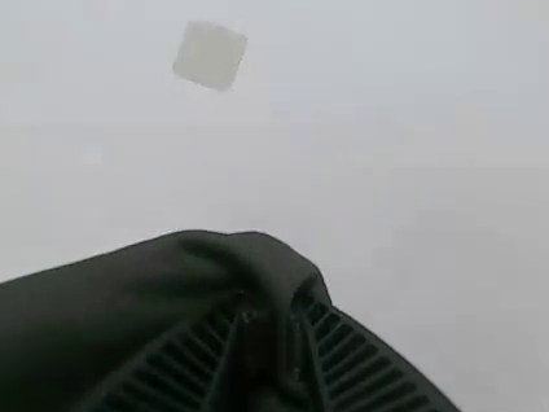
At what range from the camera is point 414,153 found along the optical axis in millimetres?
600

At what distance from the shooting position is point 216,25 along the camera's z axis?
54.1 centimetres

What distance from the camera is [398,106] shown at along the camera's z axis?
1.902 feet

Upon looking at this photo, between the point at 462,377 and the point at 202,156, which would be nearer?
the point at 202,156

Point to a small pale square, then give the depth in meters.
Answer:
[210, 55], 0.550 meters

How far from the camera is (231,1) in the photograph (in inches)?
21.00

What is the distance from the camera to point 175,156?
0.584 m

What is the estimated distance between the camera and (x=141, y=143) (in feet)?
1.893

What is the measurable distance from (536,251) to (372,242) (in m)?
0.197

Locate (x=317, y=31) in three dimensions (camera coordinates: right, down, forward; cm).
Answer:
(4.1, -16.6, 54.9)

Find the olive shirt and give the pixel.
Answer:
(66, 329)

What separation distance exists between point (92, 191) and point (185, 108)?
0.125m

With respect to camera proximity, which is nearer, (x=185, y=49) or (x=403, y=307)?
(x=185, y=49)

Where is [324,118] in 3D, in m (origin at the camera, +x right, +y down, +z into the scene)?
(0.050, -0.088, 0.579)

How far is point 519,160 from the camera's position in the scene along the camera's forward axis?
61.0 centimetres

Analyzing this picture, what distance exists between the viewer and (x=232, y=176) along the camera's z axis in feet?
1.958

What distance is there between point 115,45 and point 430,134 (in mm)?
317

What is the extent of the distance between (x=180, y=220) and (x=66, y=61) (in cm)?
18.5

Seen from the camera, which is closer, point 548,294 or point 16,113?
point 16,113
